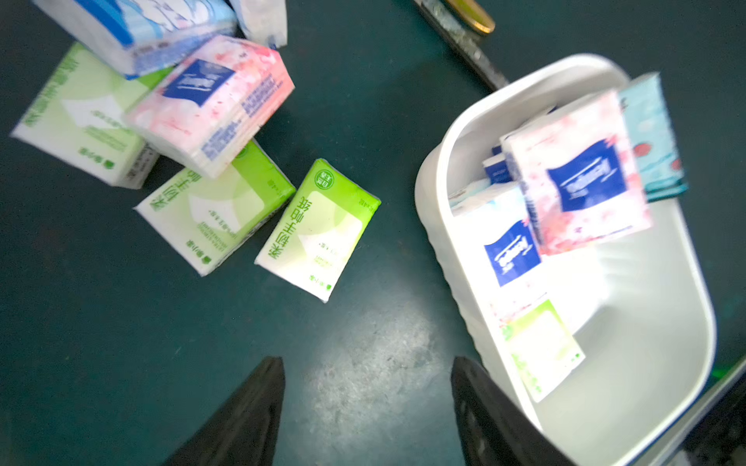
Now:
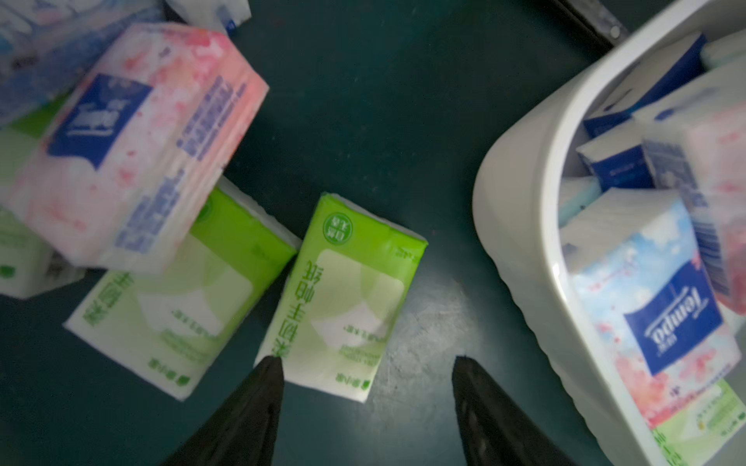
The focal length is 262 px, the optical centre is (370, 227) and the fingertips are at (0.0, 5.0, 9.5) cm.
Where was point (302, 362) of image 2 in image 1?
[288, 262]
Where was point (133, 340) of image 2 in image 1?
[179, 225]
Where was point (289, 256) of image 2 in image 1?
[290, 193]
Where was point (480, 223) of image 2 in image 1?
[417, 200]
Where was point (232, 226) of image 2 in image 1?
[257, 165]
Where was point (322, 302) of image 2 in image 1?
[307, 224]
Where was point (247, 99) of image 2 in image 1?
[282, 90]
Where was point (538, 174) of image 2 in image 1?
[439, 156]
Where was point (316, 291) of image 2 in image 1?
[305, 216]
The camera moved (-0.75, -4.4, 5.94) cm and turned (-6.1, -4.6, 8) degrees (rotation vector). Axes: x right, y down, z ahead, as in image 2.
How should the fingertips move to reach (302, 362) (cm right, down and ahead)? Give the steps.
In image 1: (288, 262)
Lens distortion: small
With the camera's turn undone = (288, 262) rotated by (6.1, 4.6, -8) degrees = (315, 243)
Shift in y = 243 − 362 = -119 px
Pixels from centre = 243 − 227 = 16 px
Depth = (focal length × move down − pixels from centre × move ahead) ÷ shift = (262 × (-4.4) − 16 × 5.94) ÷ (-119) = (-1152.8 − 95.04) ÷ (-119) = -1247.84 ÷ (-119) = 10.5 cm
Right of the camera ≈ -2.7 cm
Down from the camera ≈ 5.0 cm
From the fingertips = (right, down, depth) − fingertips = (-2.7, 5.0, 10.5) − (0.0, 5.0, 9.5) = (-2.7, 0.0, 1.0) cm
Would closing now pinch that exact spot? maybe
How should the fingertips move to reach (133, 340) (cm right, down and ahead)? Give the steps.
In image 1: (179, 225)
Lens distortion: small
With the camera's turn undone = (179, 225) rotated by (6.1, 4.6, -8) degrees = (209, 222)
Shift in y = 222 − 340 = -118 px
Pixels from centre = 222 − 227 = -5 px
Depth = (focal length × move down − pixels from centre × move ahead) ÷ shift = (262 × (-4.4) − (-5) × 5.94) ÷ (-118) = (-1152.8 − (-29.7)) ÷ (-118) = -1123.1 ÷ (-118) = 9.5 cm
Right of the camera ≈ -8.6 cm
Down from the camera ≈ 3.9 cm
From the fingertips = (right, down, depth) − fingertips = (-8.6, 3.9, 9.5) − (0.0, 5.0, 9.5) = (-8.6, -1.1, 0.0) cm
Would closing now pinch that exact spot? no
